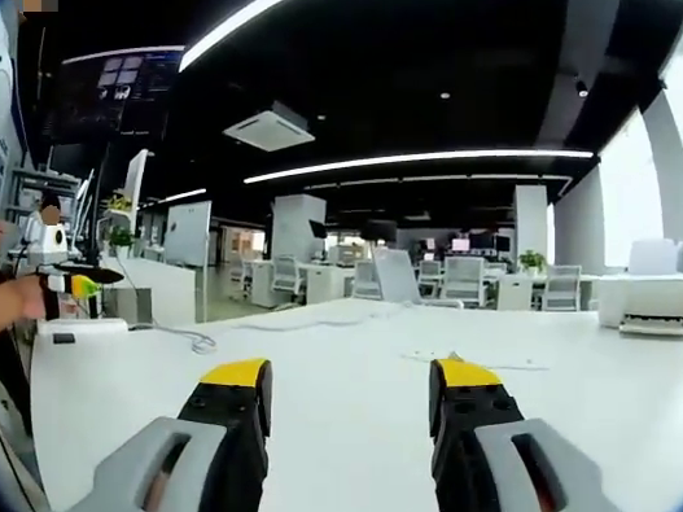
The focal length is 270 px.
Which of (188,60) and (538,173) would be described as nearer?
(188,60)

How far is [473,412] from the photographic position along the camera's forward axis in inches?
2.57

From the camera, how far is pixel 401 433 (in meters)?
0.244

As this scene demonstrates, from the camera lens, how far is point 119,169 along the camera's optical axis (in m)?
3.297

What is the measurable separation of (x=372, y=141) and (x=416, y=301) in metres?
2.925

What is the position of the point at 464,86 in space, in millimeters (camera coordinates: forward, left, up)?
(2184, -1254, 1721)

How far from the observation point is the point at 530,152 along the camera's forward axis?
9.742ft

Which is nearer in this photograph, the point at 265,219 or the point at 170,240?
the point at 170,240

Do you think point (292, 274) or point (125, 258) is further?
point (292, 274)

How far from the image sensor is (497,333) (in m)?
0.609

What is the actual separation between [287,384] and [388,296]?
1087mm

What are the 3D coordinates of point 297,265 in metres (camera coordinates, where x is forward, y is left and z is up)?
(3.897, 0.633, -0.133)

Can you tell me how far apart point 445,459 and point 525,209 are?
18.686 feet

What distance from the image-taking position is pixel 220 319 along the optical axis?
3.280m

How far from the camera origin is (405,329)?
2.266ft

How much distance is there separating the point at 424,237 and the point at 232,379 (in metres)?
5.309

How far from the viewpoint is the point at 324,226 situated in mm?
4815
